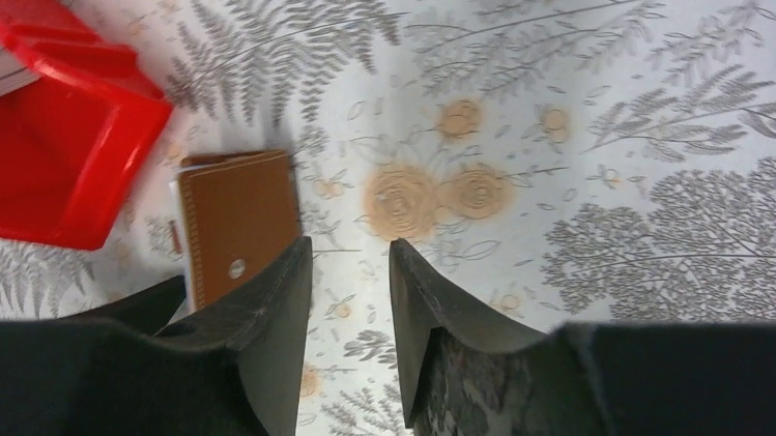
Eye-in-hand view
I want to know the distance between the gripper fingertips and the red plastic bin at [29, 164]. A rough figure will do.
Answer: 0.27 metres
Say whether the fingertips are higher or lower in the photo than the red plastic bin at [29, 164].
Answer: lower
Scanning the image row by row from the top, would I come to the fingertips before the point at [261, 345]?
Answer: yes
